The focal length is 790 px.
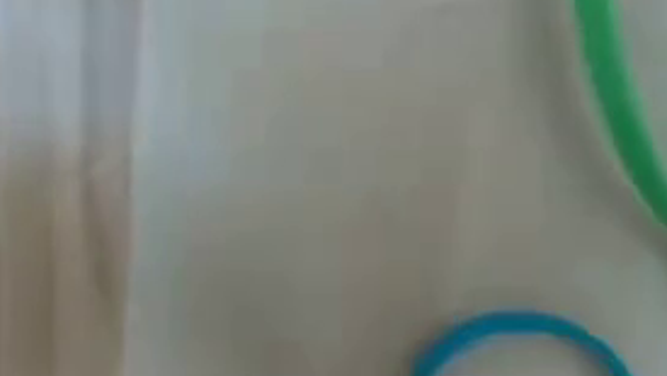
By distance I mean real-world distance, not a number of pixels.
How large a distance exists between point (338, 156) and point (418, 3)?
0.072 feet

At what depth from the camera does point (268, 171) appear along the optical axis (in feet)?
0.35

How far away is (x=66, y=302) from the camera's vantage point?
0.350 ft

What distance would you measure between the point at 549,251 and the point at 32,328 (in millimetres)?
74

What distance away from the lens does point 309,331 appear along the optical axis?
0.363 feet

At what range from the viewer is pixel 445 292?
112mm

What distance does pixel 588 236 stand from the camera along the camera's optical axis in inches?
4.42

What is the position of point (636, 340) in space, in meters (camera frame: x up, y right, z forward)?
(-0.023, 0.045, 0.116)

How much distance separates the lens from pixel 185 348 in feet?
0.36

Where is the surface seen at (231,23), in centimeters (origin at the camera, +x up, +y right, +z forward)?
(2.1, -1.3, 10.3)

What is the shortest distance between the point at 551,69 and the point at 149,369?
6.9 cm

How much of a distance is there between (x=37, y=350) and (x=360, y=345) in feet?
0.15

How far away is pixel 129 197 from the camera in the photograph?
0.10m

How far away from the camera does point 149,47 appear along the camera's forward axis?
0.10 meters

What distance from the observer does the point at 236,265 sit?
0.11 m

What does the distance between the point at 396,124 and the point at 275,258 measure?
2.4cm

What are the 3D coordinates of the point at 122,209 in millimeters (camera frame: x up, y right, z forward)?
(-3, -29, 105)
